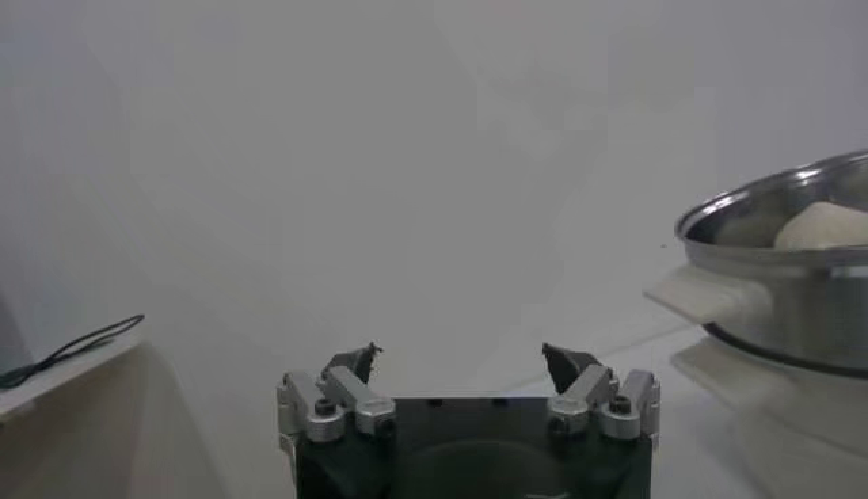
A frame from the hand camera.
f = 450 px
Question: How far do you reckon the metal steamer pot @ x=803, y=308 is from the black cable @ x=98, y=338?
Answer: Around 32.5in, point to point.

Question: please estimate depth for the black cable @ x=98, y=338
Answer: The camera is 25.9in from the black cable @ x=98, y=338.

